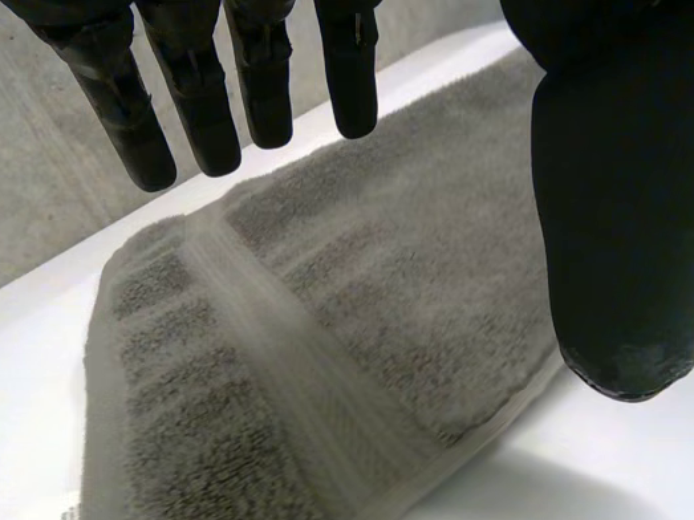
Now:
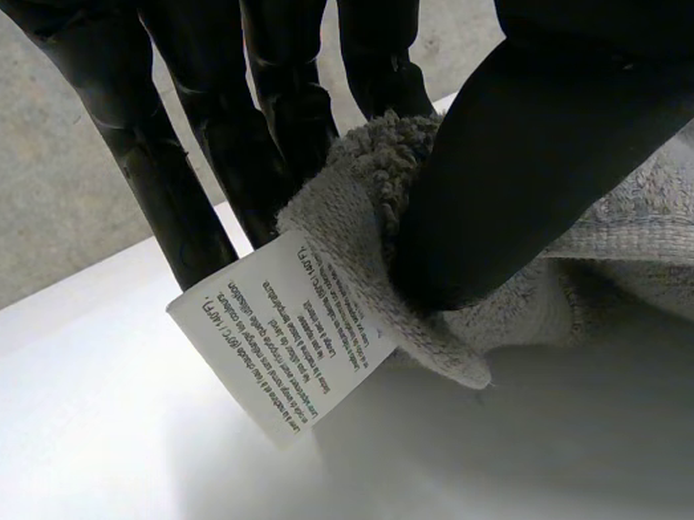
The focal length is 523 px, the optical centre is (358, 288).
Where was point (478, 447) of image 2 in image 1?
out of view
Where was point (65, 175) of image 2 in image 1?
out of view
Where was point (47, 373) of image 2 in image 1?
out of view
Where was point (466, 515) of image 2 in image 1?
out of view
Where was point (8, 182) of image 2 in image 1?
out of view
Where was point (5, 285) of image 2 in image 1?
out of view
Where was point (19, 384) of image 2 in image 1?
out of view
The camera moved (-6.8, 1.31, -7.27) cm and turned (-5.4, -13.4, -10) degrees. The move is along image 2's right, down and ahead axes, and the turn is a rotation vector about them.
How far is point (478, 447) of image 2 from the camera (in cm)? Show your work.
Match in image 1: out of view, so can't triangulate
Depth ≈ 20.4 cm
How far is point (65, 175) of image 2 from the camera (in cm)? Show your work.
Match in image 1: out of view, so can't triangulate
Depth ≈ 58.3 cm
